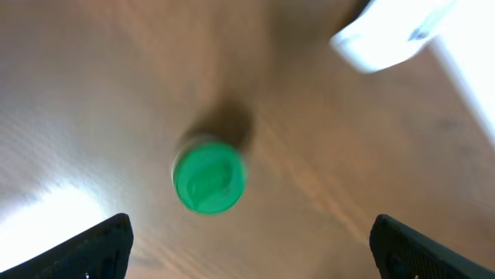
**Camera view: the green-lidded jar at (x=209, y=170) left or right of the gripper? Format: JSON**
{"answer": "left"}

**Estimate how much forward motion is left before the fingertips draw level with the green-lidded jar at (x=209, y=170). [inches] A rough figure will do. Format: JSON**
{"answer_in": 5}

